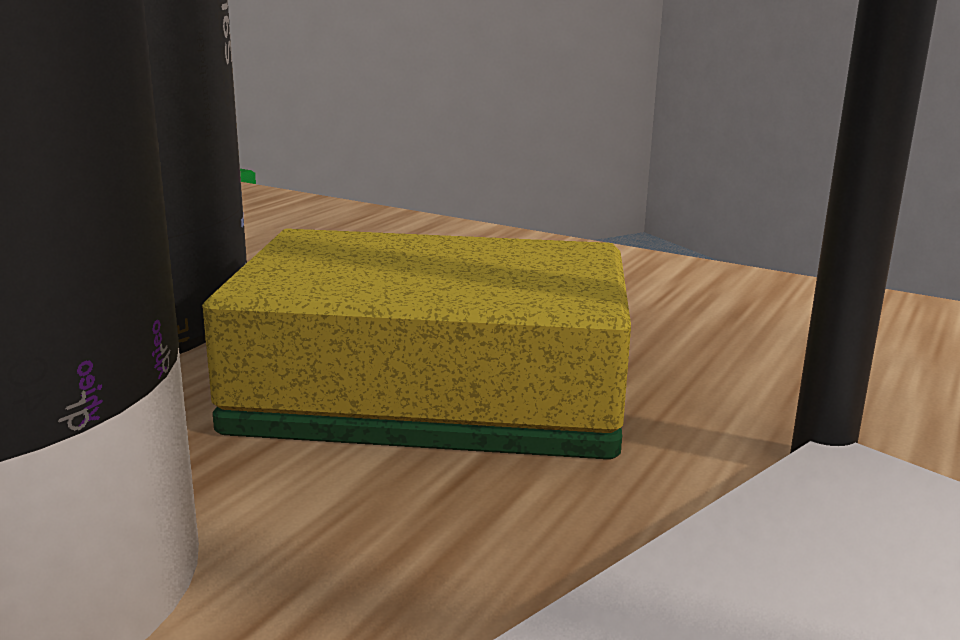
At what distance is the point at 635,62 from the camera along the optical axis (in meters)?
3.44

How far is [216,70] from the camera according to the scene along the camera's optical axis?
247 mm

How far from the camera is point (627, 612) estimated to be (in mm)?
148

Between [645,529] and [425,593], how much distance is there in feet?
0.15

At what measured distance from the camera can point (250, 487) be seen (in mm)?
196

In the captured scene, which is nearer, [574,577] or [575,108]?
[574,577]

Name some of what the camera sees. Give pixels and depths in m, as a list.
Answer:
- sponge (424, 343): 0.203 m

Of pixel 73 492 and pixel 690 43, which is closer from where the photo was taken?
pixel 73 492

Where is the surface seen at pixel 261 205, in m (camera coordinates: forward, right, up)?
(0.416, -0.096, 0.050)

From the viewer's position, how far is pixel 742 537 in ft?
0.55

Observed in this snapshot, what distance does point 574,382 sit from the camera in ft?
0.67

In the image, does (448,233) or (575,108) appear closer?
(448,233)

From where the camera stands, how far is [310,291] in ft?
0.69

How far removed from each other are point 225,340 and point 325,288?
0.081ft

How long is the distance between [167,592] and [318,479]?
48mm

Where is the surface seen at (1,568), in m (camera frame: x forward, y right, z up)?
(0.129, -0.065, -0.034)

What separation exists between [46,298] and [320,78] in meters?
2.87

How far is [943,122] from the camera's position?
2553 mm
